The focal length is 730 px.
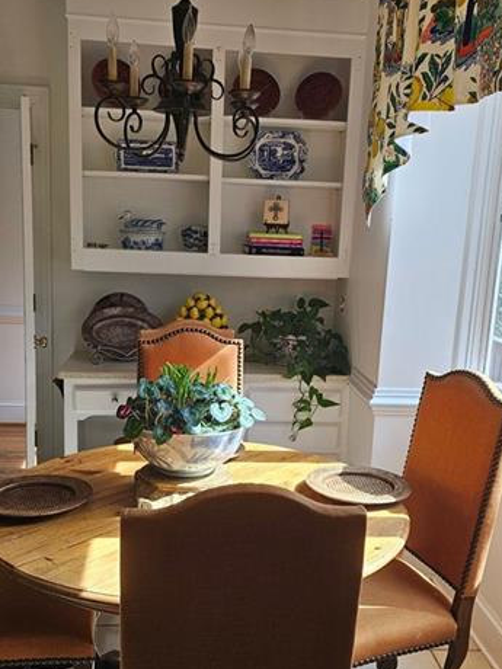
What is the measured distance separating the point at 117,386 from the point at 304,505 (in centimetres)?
234

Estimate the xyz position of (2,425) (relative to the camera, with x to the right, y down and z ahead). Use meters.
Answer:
(-1.84, 0.68, 5.34)

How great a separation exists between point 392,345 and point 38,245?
1.89m

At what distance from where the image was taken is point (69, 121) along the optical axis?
3.42 m

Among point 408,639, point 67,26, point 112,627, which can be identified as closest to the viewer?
point 408,639

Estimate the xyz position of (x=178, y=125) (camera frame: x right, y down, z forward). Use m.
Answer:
(-0.20, -0.56, 1.99)

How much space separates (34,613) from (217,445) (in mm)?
642

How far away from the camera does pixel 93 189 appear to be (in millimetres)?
3666

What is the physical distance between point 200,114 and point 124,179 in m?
1.75

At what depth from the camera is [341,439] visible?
11.6 feet

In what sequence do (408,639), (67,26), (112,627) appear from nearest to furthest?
(408,639)
(112,627)
(67,26)

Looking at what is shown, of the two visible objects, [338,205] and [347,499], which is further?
[338,205]

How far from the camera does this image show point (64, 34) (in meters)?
3.64

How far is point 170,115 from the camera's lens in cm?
200

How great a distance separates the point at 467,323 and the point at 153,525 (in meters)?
2.16

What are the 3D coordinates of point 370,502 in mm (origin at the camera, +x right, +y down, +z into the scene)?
(312, 441, 1876)

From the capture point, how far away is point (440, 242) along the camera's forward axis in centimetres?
295

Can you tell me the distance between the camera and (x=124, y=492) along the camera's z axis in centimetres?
199

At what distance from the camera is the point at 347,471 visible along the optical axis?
6.91 feet

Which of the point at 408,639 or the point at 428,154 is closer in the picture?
the point at 408,639

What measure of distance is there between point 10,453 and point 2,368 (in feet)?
2.98

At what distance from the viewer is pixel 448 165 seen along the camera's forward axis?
2906 mm

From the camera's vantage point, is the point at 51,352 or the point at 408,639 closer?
the point at 408,639
